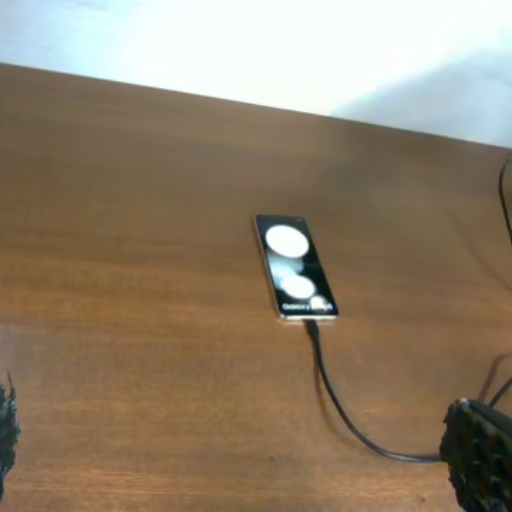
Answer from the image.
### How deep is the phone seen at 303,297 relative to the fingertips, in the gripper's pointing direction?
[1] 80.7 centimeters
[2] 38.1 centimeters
2

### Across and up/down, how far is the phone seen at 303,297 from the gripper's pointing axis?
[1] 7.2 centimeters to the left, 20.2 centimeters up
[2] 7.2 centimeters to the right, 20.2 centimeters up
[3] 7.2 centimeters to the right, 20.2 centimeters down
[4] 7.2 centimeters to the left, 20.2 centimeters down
3

